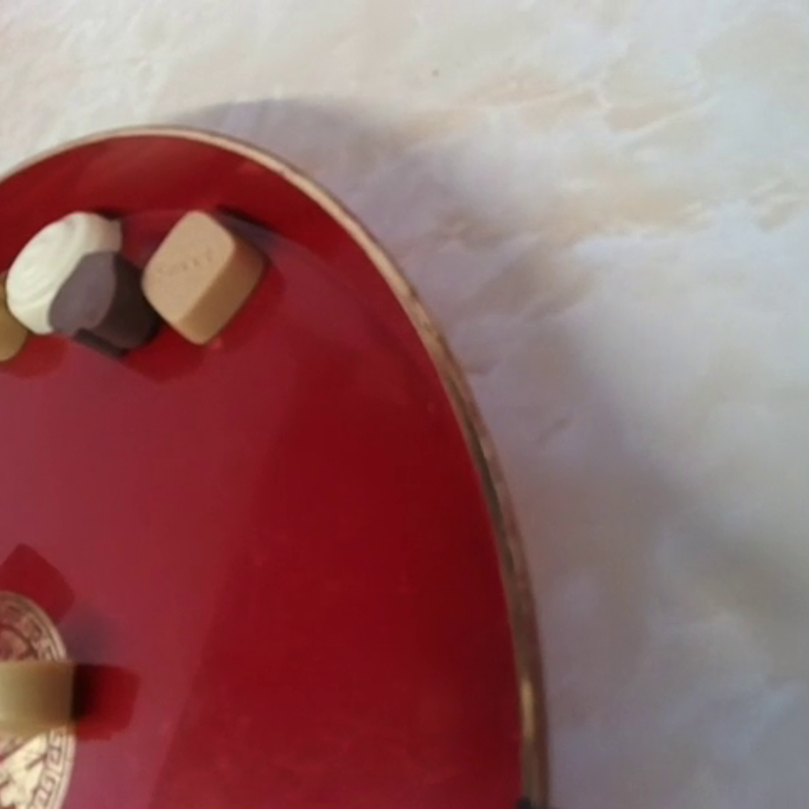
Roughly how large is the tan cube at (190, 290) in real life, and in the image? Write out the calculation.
Physical size: about 2.4 cm
Edge pixels: (167, 322), (232, 233)
Apparent size = sqrt((232 - 167)^2 + (322 - 233)^2) = 110 px
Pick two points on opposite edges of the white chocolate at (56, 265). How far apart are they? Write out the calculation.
Physical size: about 3.5 cm
Edge pixels: (15, 315), (97, 216)
Apparent size = sqrt((97 - 15)^2 + (315 - 216)^2) = 129 px
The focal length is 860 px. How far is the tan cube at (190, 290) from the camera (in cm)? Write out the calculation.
Depth = focal length * physical size / apparent size = 860 * 2.4 / 110 = 18.8 cm
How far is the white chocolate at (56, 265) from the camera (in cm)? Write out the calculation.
Depth = focal length * physical size / apparent size = 860 * 3.5 / 129 = 23.3 cm
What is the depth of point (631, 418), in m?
0.14
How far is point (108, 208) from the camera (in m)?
0.23
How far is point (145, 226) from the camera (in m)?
0.22
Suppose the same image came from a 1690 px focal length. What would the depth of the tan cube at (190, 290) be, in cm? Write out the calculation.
Depth = focal length * physical size / apparent size = 1690 * 2.4 / 110 = 36.9 cm
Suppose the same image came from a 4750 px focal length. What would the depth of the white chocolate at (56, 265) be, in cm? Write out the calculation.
Depth = focal length * physical size / apparent size = 4750 * 3.5 / 129 = 128.9 cm
